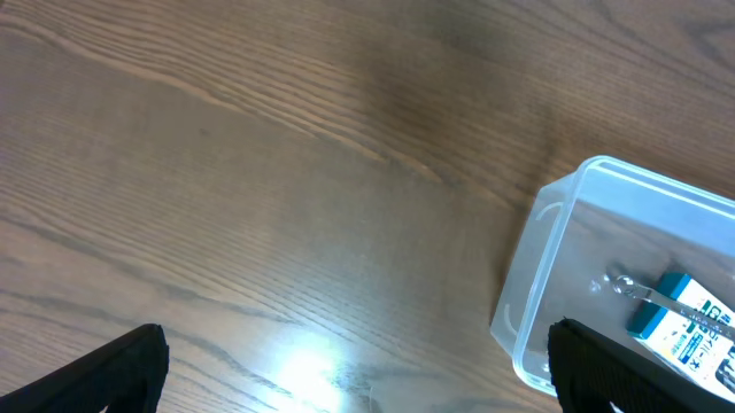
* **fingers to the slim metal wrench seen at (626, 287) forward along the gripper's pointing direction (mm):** 229
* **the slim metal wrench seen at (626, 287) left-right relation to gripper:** right
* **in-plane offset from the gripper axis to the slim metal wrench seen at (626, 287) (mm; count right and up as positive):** 259, -165
